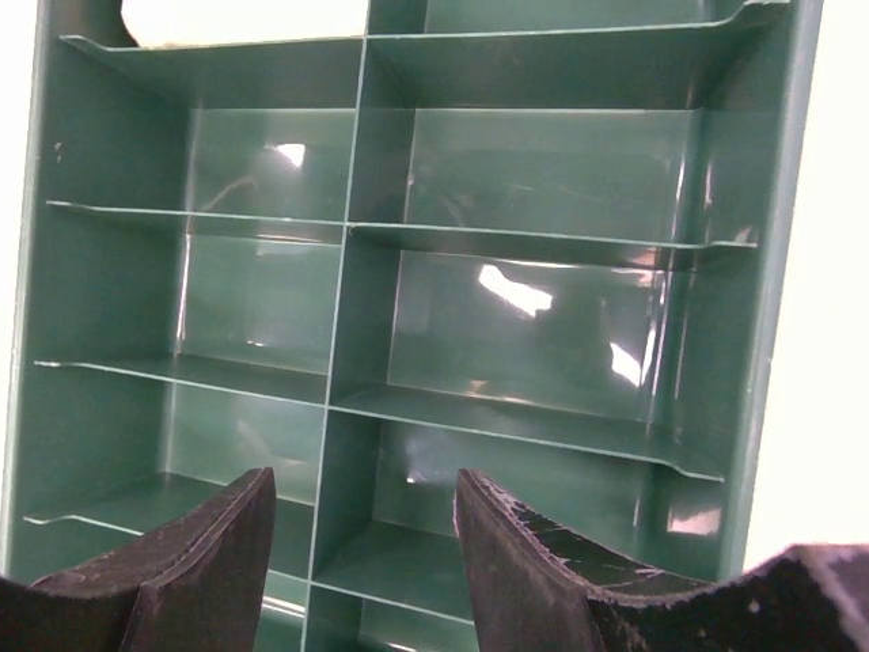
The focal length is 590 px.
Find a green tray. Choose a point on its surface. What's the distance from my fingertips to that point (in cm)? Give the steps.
Where the fingertips would meet: pixel (362, 479), depth: about 14.6 cm
Green tray: pixel (291, 173), depth: about 26.9 cm
Ahead = object depth - fingertip depth = 26.9 - 14.6 = 12.3 cm
Right of the fingertips: about -3.4 cm
Down from the fingertips: about -10.9 cm
Straight-line distance = sqrt(ahead^2 + right^2 + down^2) = sqrt(12.3^2 + (-3.4)^2 + (-10.9)^2) = 16.8 cm
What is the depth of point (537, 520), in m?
0.103
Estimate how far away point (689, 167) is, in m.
0.217
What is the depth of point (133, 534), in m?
0.219
